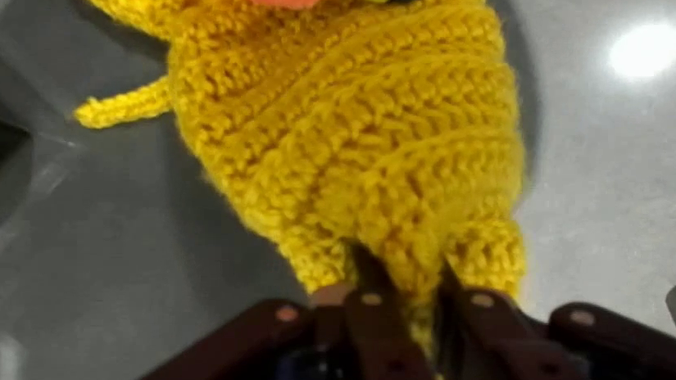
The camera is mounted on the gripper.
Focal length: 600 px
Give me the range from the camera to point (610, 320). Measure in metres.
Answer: 0.123 m
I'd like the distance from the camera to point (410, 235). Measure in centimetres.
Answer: 15.1 cm
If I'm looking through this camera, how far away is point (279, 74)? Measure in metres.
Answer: 0.194 m
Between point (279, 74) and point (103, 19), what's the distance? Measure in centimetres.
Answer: 11.2 cm
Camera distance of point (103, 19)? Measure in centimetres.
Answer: 25.9 cm
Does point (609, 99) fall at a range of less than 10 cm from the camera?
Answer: no
